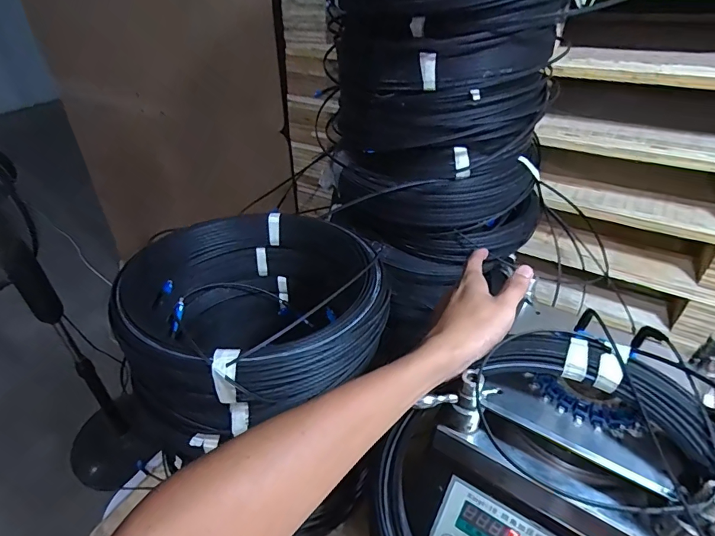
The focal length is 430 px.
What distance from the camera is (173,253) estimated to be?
1.767ft

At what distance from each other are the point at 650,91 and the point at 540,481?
3.010ft

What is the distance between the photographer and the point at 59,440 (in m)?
1.604

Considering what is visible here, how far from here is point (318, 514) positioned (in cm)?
52.2

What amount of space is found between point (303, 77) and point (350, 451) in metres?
0.984

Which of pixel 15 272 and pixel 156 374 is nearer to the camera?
pixel 156 374

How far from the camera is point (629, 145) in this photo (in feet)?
2.475

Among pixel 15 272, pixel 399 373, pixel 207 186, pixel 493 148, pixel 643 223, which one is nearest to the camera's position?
pixel 399 373

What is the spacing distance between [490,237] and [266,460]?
1.690 feet

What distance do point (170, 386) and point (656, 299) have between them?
3.145ft

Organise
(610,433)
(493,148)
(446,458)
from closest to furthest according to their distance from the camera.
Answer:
(610,433) → (446,458) → (493,148)

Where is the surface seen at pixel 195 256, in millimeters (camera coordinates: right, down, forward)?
(-226, -16, 569)

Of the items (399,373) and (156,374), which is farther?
(156,374)

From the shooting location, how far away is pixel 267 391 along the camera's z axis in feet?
1.290

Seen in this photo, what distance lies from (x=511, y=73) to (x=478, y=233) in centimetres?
22.3

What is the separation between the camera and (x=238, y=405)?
0.392 meters

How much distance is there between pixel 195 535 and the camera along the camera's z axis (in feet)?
0.763

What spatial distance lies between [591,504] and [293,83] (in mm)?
1021

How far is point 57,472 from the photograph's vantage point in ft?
5.363

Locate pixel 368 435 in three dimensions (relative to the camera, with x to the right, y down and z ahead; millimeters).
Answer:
(7, 126, 323)

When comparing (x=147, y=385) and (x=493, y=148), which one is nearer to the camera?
(x=147, y=385)

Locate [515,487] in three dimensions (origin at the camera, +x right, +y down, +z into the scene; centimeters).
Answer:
(14.5, 20.5, 41.6)

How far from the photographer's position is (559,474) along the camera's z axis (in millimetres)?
395
